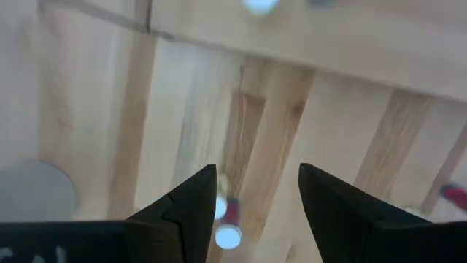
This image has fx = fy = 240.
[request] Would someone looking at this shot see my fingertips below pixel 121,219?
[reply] No.
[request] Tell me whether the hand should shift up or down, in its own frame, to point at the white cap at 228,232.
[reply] The gripper should go down.
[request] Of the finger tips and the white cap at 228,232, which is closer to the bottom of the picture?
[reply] The white cap at 228,232 is nearer the bottom of the picture than the finger tips.
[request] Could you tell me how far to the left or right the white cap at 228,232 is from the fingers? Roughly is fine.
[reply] Approximately 2 centimeters to the left.
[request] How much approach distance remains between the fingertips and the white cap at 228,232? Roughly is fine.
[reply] About 10 centimeters.
